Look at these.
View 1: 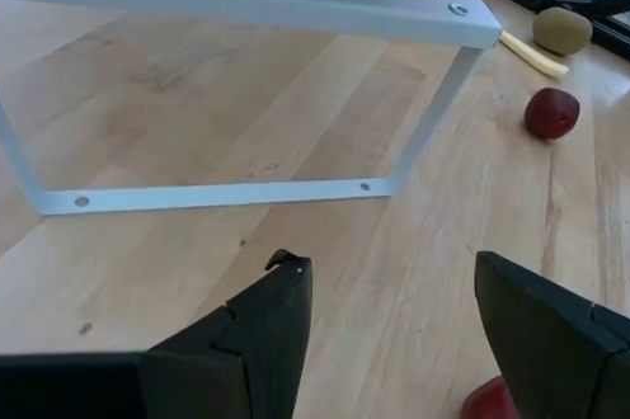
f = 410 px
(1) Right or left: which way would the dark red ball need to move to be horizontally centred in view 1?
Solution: left
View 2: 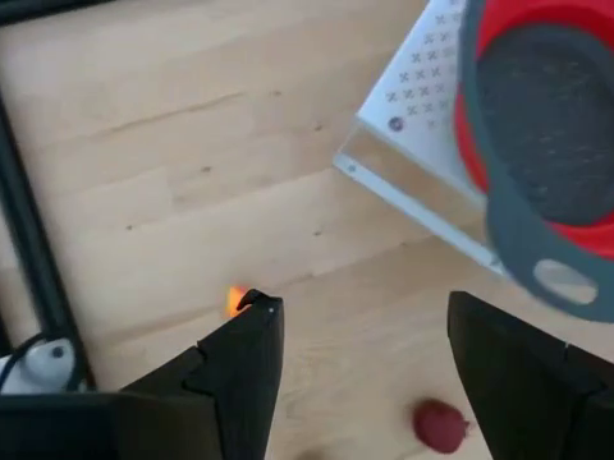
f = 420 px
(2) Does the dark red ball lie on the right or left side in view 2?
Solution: right
